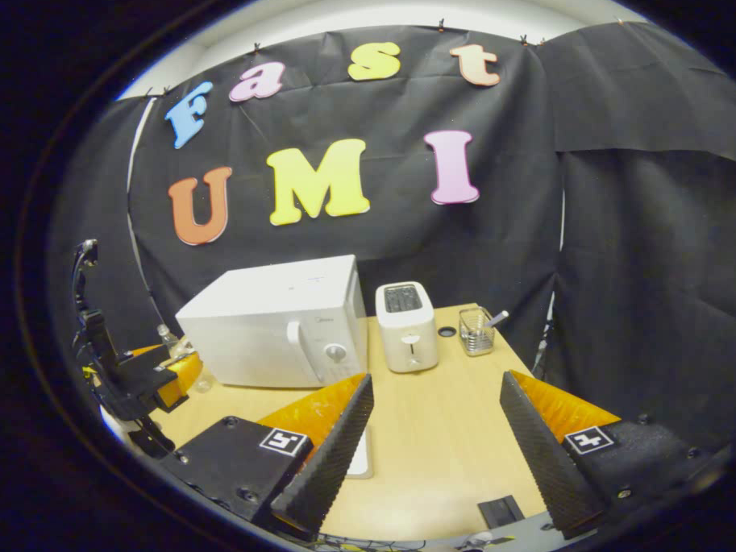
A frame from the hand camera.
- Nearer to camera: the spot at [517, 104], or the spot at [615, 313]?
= spot at [615, 313]
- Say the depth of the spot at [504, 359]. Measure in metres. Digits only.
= 0.526
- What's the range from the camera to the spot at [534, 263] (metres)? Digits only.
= 0.830
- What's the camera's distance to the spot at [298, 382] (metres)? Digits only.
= 0.524
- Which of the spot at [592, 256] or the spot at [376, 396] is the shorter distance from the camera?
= spot at [376, 396]
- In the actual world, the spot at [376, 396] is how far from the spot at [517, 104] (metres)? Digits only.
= 1.173
